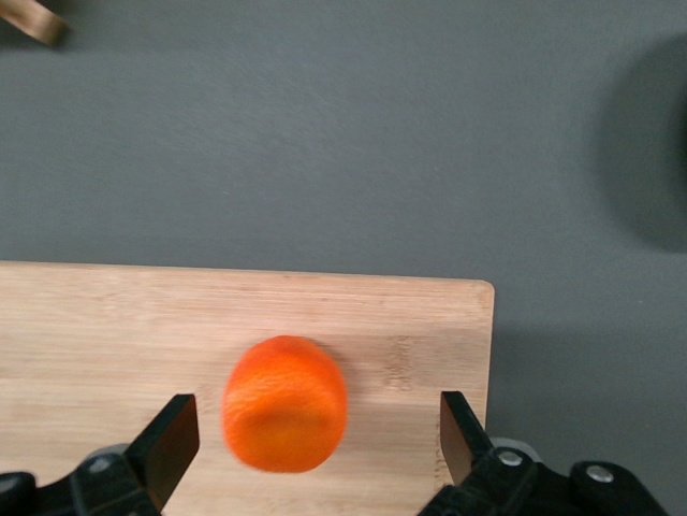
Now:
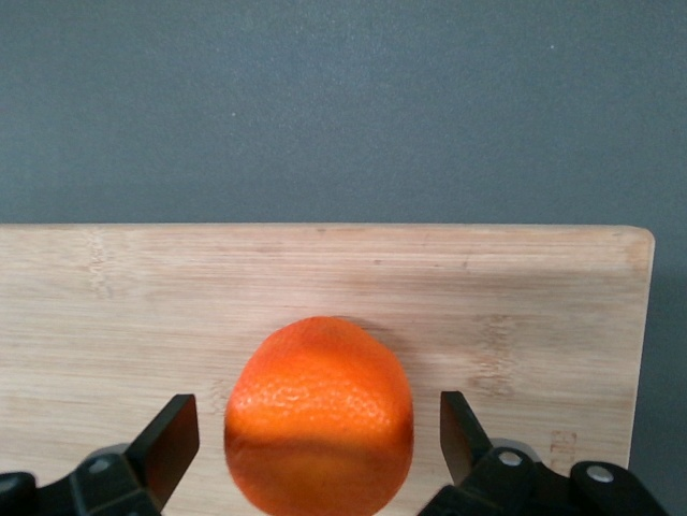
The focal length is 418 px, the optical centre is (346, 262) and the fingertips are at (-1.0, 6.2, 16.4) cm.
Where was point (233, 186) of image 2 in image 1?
[221, 242]
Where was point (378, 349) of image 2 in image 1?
[325, 357]
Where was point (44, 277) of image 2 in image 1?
[63, 305]
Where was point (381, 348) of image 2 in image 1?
[326, 357]
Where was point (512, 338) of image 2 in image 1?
[411, 351]
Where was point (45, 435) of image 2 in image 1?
[45, 437]
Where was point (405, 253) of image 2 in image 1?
[343, 293]
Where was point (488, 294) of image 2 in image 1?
[396, 322]
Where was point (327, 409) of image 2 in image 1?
[295, 390]
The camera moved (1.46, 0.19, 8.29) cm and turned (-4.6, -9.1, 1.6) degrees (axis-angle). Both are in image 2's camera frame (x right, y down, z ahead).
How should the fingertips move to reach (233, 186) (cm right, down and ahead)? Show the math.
In image 1: (221, 242)
Lens distortion: small
With the camera's turn undone = (221, 242) rotated by (4.6, 9.1, -1.6) degrees = (289, 212)
Disparity in x = 289 - 233 = 56 px
Pixels from centre = 289 - 346 = -57 px
Depth = (focal length × move right - pixels from centre × move ahead) / disparity = (418 × 1.46 - (-57) × 8.29) / 56 = (610.28 - (-472.53)) / 56 = 1082.81 / 56 = 19.3 cm
Right of the camera = (x - centre x) × depth / focal length = (233 - 346) × 19.3 / 418 = -5.2 cm
Down from the camera = (y - centre y) × depth / focal length = (186 - 262) × 19.3 / 418 = -3.5 cm
From the fingertips = (right, down, depth) - fingertips = (-5.2, -3.5, 19.3) - (-1.0, 6.2, 16.4) = (-4.2, -9.7, 2.9) cm
Between the fingers? no
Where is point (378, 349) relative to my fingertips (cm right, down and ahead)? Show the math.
In image 1: (325, 357)
Lens distortion: small
With the camera's turn undone = (325, 357) rotated by (4.6, 9.1, -1.6) degrees = (394, 322)
Disparity in y = 322 - 349 = -27 px
Pixels from centre = 322 - 262 = 60 px
Depth = (focal length × move down - pixels from centre × move ahead) / disparity = (418 × 0.19 - 60 × 8.29) / (-27) = (79.42 - 497.4) / (-27) = -417.98 / (-27) = 15.5 cm
Right of the camera = (x - centre x) × depth / focal length = (378 - 346) × 15.5 / 418 = 1.2 cm
Down from the camera = (y - centre y) × depth / focal length = (349 - 262) × 15.5 / 418 = 3.2 cm
From the fingertips = (right, down, depth) - fingertips = (1.2, 3.2, 15.5) - (-1.0, 6.2, 16.4) = (2.2, -3.0, -0.9) cm
Between the fingers? no
